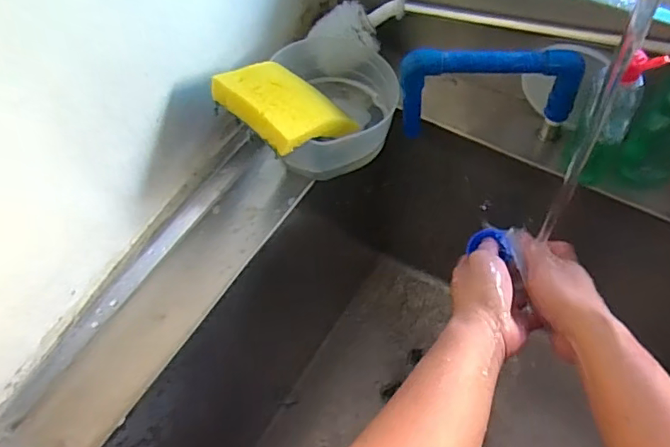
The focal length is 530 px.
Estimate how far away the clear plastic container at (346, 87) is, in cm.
58.4
